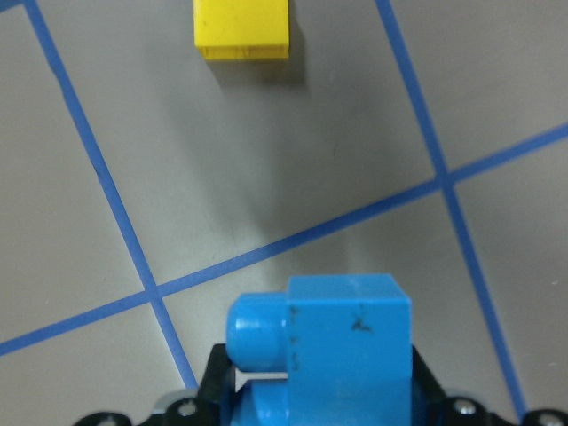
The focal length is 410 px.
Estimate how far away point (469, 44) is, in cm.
33.0
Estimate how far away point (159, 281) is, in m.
0.35
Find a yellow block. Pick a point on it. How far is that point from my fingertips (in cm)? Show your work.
Where the fingertips would meet: pixel (318, 361), depth ≈ 16.0 cm
Yellow block: pixel (233, 28), depth ≈ 29.7 cm
Ahead = object depth − fingertip depth = 29.7 − 16.0 = 13.7 cm
Right of the fingertips ≈ -5.1 cm
Down from the fingertips ≈ -19.1 cm
Total distance = √(ahead² + right² + down²) = √(13.7² + (-5.1)² + (-19.1)²) = 24.1 cm
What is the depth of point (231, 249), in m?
0.35
